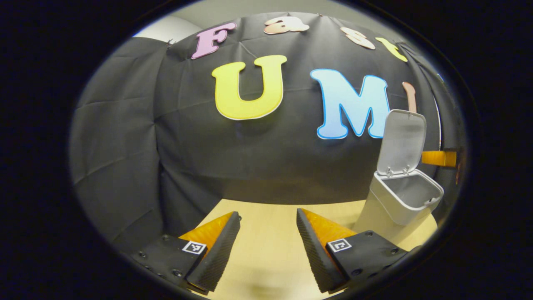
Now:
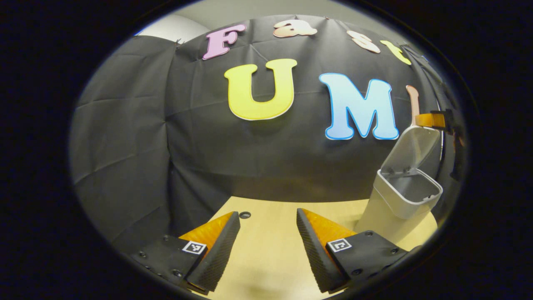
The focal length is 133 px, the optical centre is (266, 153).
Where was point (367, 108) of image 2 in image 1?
[362, 105]
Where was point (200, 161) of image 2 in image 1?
[189, 163]
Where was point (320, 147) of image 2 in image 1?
[312, 147]
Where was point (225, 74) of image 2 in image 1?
[213, 72]
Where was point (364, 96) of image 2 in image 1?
[358, 93]
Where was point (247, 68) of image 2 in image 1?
[235, 66]
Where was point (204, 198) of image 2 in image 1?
[195, 201]
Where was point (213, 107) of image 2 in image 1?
[201, 107]
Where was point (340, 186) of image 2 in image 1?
[335, 187]
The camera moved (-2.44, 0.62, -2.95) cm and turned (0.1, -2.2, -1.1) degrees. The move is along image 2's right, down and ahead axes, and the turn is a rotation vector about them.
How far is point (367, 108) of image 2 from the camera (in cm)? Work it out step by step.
Match in image 1: (362, 105)
Lens distortion: too large to triangulate
Estimated depth ~ 44.3 cm
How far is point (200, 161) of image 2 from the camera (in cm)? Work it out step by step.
Match in image 1: (189, 163)
Lens distortion: too large to triangulate
Estimated depth ~ 70.1 cm
